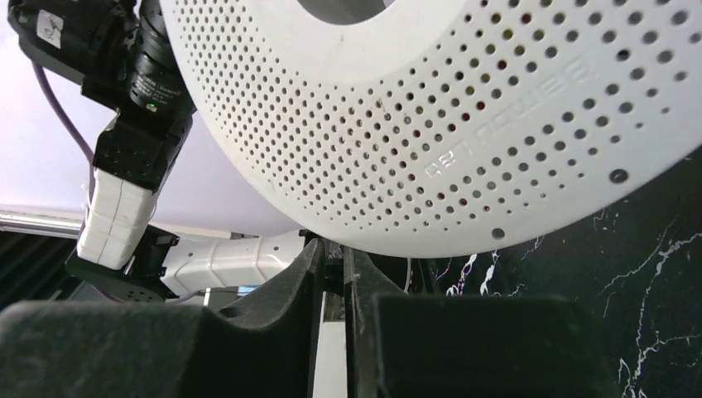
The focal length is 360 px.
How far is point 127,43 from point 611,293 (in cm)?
34.0

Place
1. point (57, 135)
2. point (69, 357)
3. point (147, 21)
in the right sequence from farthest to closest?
point (57, 135)
point (147, 21)
point (69, 357)

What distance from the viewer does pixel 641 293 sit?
0.15 meters

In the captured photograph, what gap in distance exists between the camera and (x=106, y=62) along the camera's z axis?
0.855 ft

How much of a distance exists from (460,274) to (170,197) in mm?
683

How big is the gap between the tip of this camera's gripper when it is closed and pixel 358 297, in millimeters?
68

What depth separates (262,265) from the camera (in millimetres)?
455

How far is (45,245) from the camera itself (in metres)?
2.17

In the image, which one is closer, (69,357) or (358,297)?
(69,357)

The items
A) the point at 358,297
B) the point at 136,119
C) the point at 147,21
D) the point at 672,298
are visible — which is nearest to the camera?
the point at 358,297

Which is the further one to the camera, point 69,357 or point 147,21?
point 147,21

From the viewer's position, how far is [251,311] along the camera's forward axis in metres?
0.07

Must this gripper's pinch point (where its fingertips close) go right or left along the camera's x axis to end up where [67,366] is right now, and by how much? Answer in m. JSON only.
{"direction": "left", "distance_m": 0.016}

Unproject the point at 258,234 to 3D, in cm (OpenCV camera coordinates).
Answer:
(-22.0, 7.5, 85.1)

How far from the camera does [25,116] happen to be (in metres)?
0.69

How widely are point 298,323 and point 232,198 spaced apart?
74.6 centimetres

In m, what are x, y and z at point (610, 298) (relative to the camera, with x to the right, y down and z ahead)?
(0.121, 0.045, 0.166)

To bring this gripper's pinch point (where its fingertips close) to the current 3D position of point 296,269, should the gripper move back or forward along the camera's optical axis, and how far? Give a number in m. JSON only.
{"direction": "back", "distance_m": 0.043}

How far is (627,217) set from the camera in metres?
0.16

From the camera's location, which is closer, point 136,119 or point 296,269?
point 296,269

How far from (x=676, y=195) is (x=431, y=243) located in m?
0.11

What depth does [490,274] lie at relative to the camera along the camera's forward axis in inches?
11.10

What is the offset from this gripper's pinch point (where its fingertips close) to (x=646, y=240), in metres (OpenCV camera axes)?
(0.134, -0.002, 0.002)

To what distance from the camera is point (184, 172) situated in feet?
2.46

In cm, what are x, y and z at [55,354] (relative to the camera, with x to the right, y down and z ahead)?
(-2.5, 1.3, 3.0)

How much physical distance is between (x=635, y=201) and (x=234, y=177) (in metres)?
0.71

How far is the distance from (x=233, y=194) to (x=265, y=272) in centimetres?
37.0
